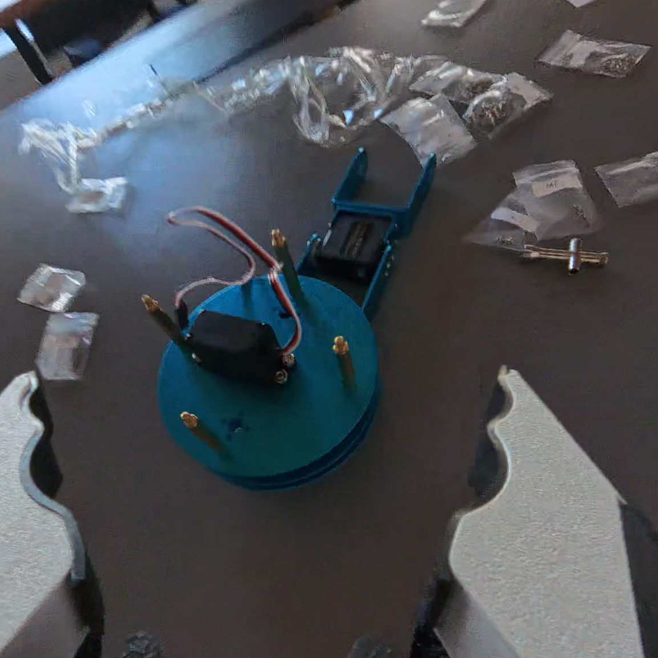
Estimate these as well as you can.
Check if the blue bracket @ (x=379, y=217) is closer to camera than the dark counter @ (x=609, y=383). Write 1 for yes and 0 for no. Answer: 0
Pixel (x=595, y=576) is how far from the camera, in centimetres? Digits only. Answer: 6.9
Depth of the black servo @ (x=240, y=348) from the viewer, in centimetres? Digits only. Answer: 21.2
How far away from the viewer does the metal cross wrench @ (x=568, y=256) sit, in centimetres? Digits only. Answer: 31.6
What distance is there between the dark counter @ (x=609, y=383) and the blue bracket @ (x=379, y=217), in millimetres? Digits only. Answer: 173
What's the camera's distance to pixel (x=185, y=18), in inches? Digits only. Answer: 24.4
